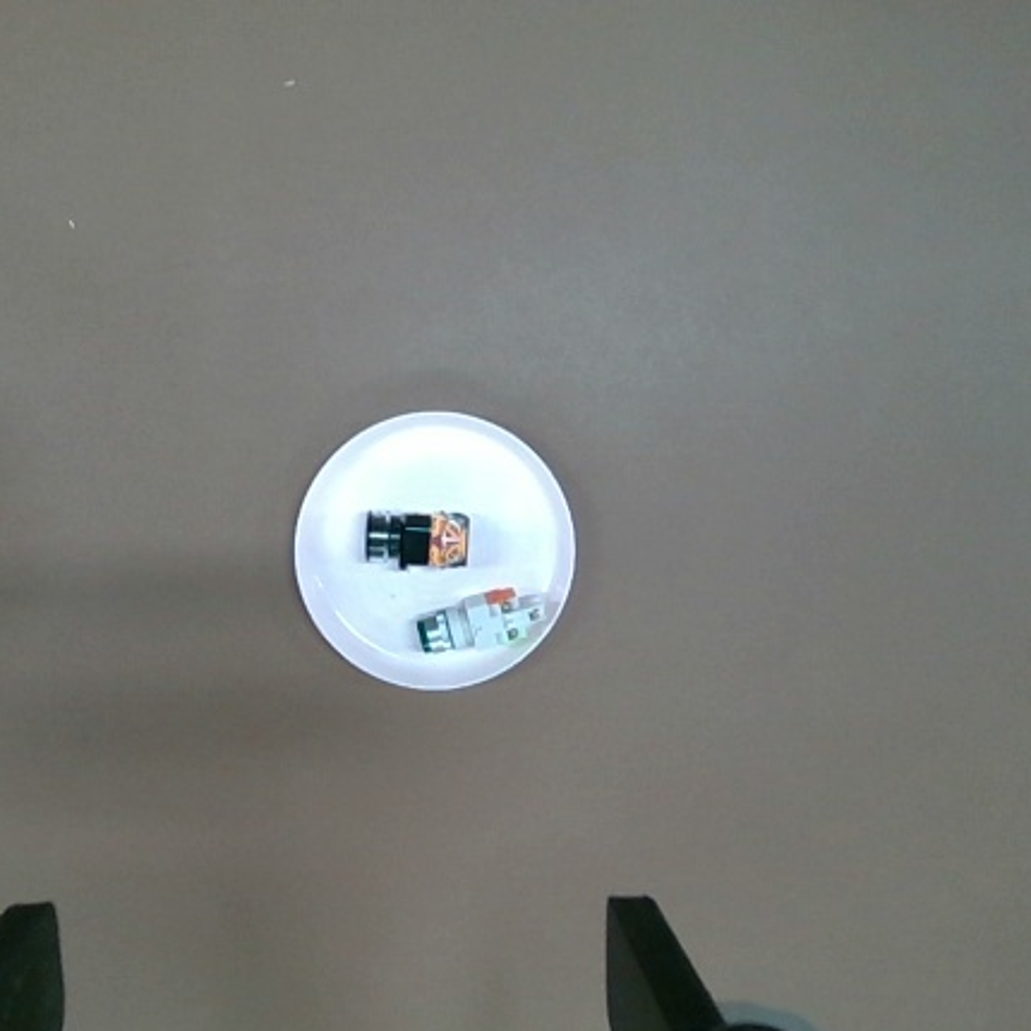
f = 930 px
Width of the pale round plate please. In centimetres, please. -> Roughly 18.4cm.
